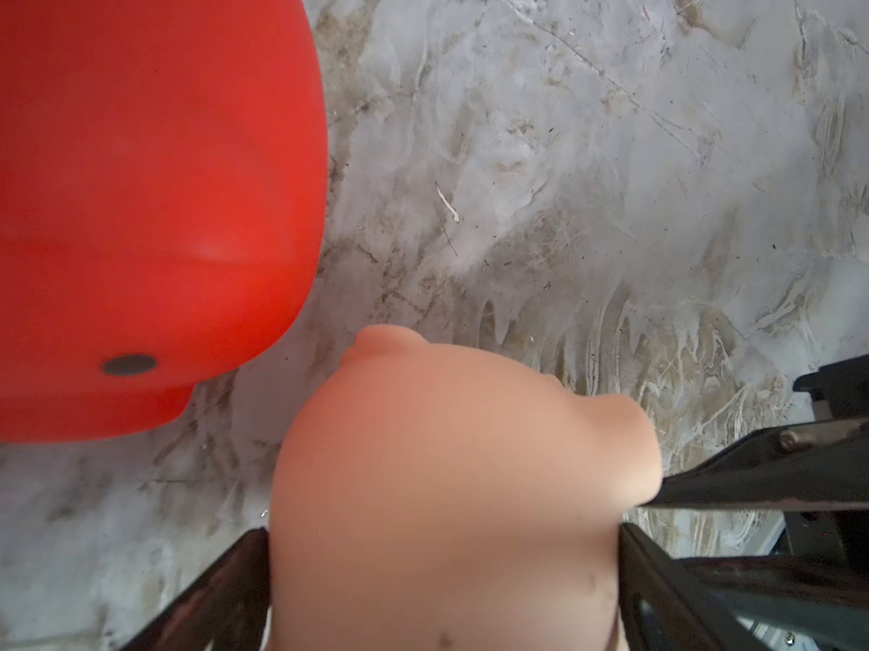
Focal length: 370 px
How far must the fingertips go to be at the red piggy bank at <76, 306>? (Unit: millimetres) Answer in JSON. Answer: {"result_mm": 87}
